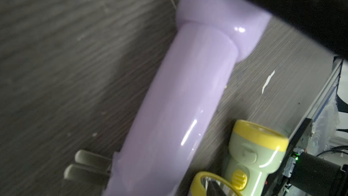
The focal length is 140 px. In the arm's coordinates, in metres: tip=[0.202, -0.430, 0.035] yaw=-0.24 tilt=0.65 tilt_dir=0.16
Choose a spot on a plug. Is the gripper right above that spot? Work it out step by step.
Plug: at (89, 174)
Where the gripper would land: (162, 176)
Offset right in the image ≈ -0.046 m
Offset up in the image ≈ 0.022 m
Image right, in the arm's axes = (cos(yaw), sin(yaw)) = (cos(-0.24), sin(-0.24)) = (0.971, -0.238)
Image up, in the arm's axes = (-sin(yaw), cos(yaw)) = (0.238, 0.971)
Move = offset right × image right + offset up × image up = -0.046 × (0.971, -0.238) + 0.022 × (0.238, 0.971) = (-0.039, 0.032) m
New position = tip + move = (0.202, -0.430) + (-0.039, 0.032) = (0.163, -0.398) m
Distance to move = √((-0.039)² + 0.032²) = 0.050 m
Lined up (within 0.02 m)? 0.050 ≥ 0.02, so no
